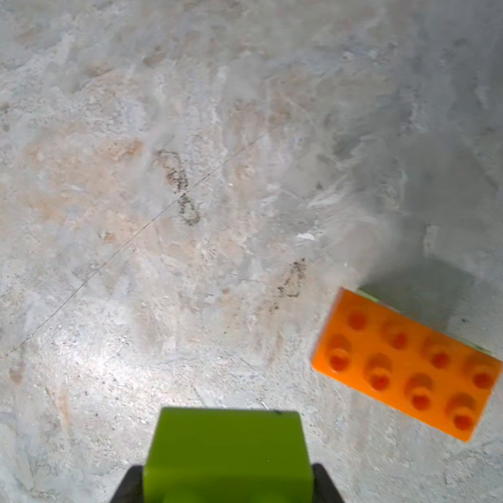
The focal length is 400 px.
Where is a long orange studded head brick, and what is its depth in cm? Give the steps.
Position in the image: (407, 362)
Opposite edges: (324, 326), (487, 403)
Apparent span = √((487 − 324)² + (403 − 326)²) = 180 px
Real span ≈ 6.4 cm
Distance = focal length × real span ÷ apparent span = 400 × 6.4 ÷ 180 = 14.2 cm
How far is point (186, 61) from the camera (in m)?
0.278
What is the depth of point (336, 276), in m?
0.275
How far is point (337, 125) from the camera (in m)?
0.270
